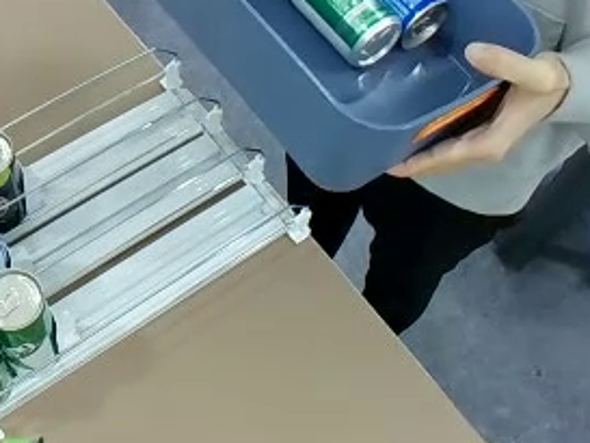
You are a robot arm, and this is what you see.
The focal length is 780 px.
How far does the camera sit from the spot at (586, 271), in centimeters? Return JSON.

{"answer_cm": 189.4}

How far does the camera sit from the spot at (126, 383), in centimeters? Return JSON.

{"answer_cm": 69.3}

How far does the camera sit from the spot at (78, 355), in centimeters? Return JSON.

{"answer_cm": 69.3}

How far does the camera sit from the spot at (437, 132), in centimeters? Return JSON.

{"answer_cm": 56.7}

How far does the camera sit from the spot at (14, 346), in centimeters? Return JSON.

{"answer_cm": 59.1}

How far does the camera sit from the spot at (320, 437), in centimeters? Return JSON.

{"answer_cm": 70.0}

